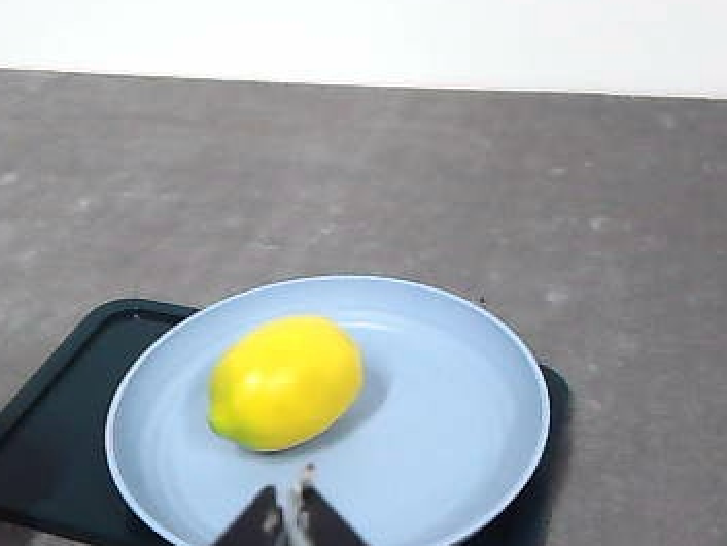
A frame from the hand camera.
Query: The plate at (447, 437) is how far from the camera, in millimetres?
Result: 423 millimetres
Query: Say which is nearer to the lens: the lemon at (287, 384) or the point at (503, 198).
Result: The lemon at (287, 384)
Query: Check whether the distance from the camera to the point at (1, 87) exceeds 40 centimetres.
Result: Yes
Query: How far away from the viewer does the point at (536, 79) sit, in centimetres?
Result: 75.7 centimetres
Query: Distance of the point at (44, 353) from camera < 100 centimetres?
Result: Yes
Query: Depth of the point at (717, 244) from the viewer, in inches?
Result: 22.3 inches
